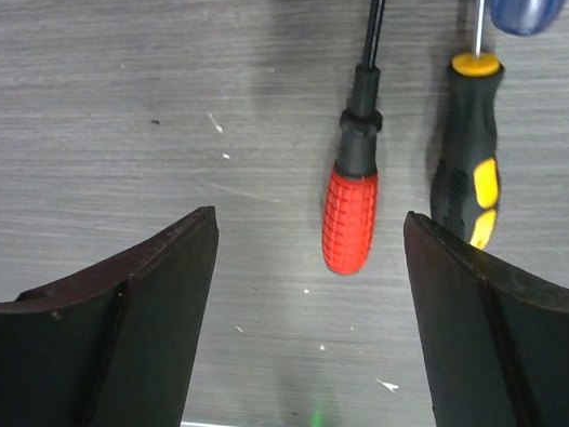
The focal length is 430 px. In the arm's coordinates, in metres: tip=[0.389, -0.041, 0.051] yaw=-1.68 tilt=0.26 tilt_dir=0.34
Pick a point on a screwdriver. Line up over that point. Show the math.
Screwdriver: pixel (353, 186)
Spot straight below the gripper: (321, 155)
Gap right in the picture ≈ 0.015 m
Gap up in the picture ≈ 0.001 m
Picture right, in the arm's axes = (cos(yaw), sin(yaw)) = (cos(-1.68), sin(-1.68)) = (-0.109, -0.994)
Picture up, in the arm's axes = (-sin(yaw), cos(yaw)) = (0.994, -0.109)
Move = gap right × picture right + gap up × picture up = 0.015 × (-0.109, -0.994) + 0.001 × (0.994, -0.109) = (-0.001, -0.015) m
Goal = tip + move = (0.389, -0.041) + (-0.001, -0.015) = (0.388, -0.056) m
Length of the move = √((-0.001)² + (-0.015)²) = 0.015 m
Lined up before moving (within 0.02 m)? 0.015 < 0.02, so yes
